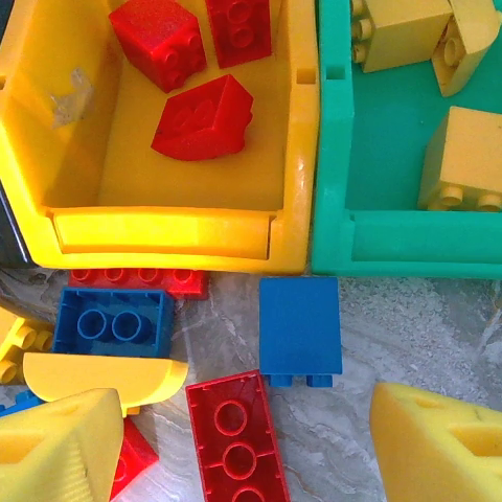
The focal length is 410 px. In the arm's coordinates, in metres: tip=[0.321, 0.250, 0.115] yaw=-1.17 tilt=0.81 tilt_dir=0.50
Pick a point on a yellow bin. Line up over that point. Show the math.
Yellow bin: at (162, 232)
Where the gripper would land: (266, 405)
Offset right in the image ≈ -0.039 m
Offset up in the image ≈ 0.067 m
Image right, in the arm's axes = (cos(yaw), sin(yaw)) = (cos(-1.17), sin(-1.17)) = (0.390, -0.921)
Image up, in the arm's axes = (-sin(yaw), cos(yaw)) = (0.921, 0.390)
Move = offset right × image right + offset up × image up = -0.039 × (0.390, -0.921) + 0.067 × (0.921, 0.390) = (0.046, 0.062) m
Target = tip + move = (0.321, 0.250) + (0.046, 0.062) = (0.367, 0.312) m
Distance to move = √(0.046² + 0.062²) = 0.077 m
Lined up already (within 0.02 m)? 0.077 ≥ 0.02, so no
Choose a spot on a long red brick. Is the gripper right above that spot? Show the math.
Long red brick: at (235, 439)
Where the gripper would land: (266, 405)
Offset right in the image ≈ -0.013 m
Offset up in the image ≈ -0.013 m
Image right, in the arm's axes = (cos(yaw), sin(yaw)) = (cos(-1.17), sin(-1.17)) = (0.390, -0.921)
Image up, in the arm's axes = (-sin(yaw), cos(yaw)) = (0.921, 0.390)
Move = offset right × image right + offset up × image up = -0.013 × (0.390, -0.921) + (-0.013) × (0.921, 0.390) = (-0.017, 0.007) m
Target = tip + move = (0.321, 0.250) + (-0.017, 0.007) = (0.304, 0.257) m
Distance to move = √((-0.017)² + 0.007²) = 0.018 m
Lined up (within 0.02 m)? 0.018 < 0.02, so yes
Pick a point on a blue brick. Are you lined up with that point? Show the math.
Blue brick: at (299, 329)
Where the gripper would land: (266, 405)
Offset right in the image ≈ 0.015 m
Offset up in the image ≈ 0.027 m
Image right, in the arm's axes = (cos(yaw), sin(yaw)) = (cos(-1.17), sin(-1.17)) = (0.390, -0.921)
Image up, in the arm's axes = (-sin(yaw), cos(yaw)) = (0.921, 0.390)
Move = offset right × image right + offset up × image up = 0.015 × (0.390, -0.921) + 0.027 × (0.921, 0.390) = (0.031, -0.003) m
Target = tip + move = (0.321, 0.250) + (0.031, -0.003) = (0.352, 0.247) m
Distance to move = √(0.031² + (-0.003)²) = 0.031 m
Lined up (within 0.02 m)? 0.031 ≥ 0.02, so no
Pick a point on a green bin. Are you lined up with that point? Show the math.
Green bin: at (450, 256)
Where the gripper would land: (266, 405)
Offset right in the image ≈ 0.075 m
Offset up in the image ≈ 0.052 m
Image right, in the arm's axes = (cos(yaw), sin(yaw)) = (cos(-1.17), sin(-1.17)) = (0.390, -0.921)
Image up, in the arm's axes = (-sin(yaw), cos(yaw)) = (0.921, 0.390)
Move = offset right × image right + offset up × image up = 0.075 × (0.390, -0.921) + 0.052 × (0.921, 0.390) = (0.077, -0.049) m
Target = tip + move = (0.321, 0.250) + (0.077, -0.049) = (0.398, 0.201) m
Distance to move = √(0.077² + (-0.049)²) = 0.091 m
Lined up (within 0.02 m)? 0.091 ≥ 0.02, so no
